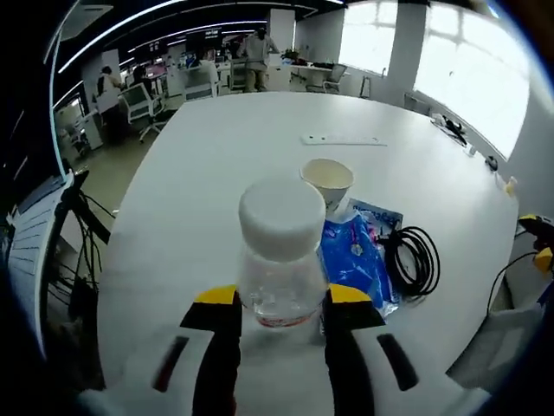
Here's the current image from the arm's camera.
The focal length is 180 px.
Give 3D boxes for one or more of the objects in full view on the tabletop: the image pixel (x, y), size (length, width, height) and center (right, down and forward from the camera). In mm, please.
coiled black cable: [425, 278]; [150, 112, 29]; [221, 85, 214] mm

